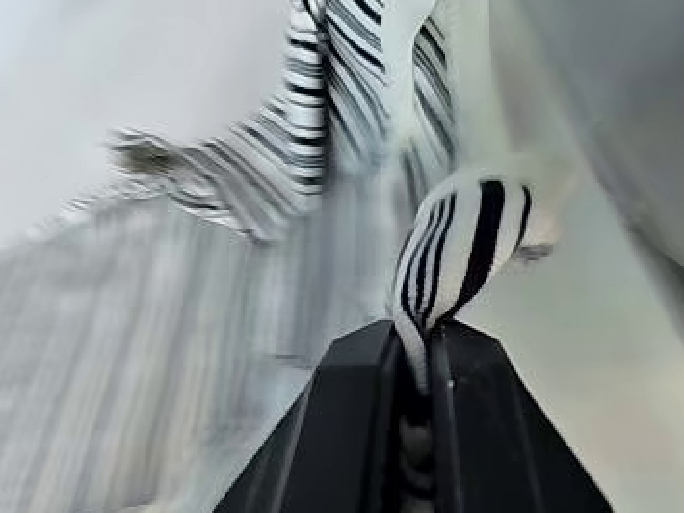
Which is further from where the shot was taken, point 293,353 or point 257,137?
point 257,137

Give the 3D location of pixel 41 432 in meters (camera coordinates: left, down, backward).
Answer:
(0.131, 0.079, -0.277)

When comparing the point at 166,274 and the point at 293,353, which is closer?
the point at 293,353

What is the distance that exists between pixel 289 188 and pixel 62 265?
0.597 ft

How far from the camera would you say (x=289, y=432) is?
0.219 ft

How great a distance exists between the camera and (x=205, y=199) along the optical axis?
0.306m

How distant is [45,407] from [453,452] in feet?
0.907

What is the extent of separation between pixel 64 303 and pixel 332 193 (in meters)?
0.178

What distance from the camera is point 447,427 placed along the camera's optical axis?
63 millimetres

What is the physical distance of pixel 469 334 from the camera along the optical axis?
0.078 m

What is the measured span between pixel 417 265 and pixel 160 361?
0.646 feet

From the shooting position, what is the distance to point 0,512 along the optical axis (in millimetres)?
258

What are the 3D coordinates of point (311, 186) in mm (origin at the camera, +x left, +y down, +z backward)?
(13, -31, -266)

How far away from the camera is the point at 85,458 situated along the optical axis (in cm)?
24.8

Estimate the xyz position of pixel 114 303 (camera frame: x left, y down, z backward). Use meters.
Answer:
(0.112, 0.025, -0.312)

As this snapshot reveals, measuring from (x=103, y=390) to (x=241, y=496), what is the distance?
230 mm

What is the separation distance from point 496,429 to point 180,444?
181mm

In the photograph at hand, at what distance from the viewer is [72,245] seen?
39.2 centimetres

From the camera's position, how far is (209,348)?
24.4 cm

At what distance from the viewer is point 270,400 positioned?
0.205 meters
